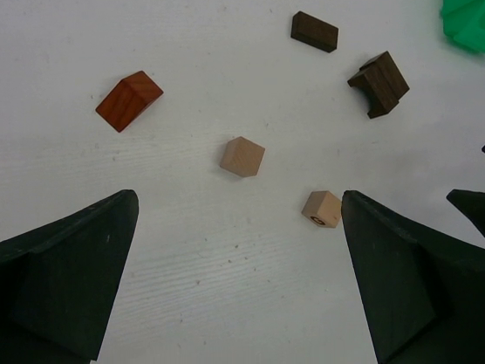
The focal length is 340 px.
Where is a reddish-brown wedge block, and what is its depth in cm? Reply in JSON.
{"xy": [136, 91], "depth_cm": 30.2}
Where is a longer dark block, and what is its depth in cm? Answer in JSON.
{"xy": [312, 31], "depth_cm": 41.8}
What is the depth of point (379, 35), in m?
0.490
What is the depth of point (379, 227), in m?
0.108
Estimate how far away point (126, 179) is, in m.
0.315
